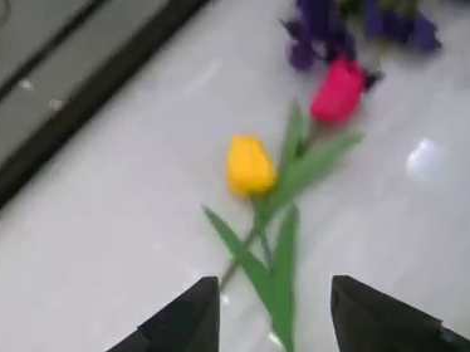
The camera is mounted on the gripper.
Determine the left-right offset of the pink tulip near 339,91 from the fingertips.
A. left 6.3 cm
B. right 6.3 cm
B. right 6.3 cm
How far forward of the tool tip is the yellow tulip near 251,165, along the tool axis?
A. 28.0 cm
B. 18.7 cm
B. 18.7 cm
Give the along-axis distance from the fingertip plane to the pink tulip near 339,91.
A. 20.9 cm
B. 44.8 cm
A. 20.9 cm
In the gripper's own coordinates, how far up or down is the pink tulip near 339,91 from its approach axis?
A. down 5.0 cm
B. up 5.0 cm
B. up 5.0 cm
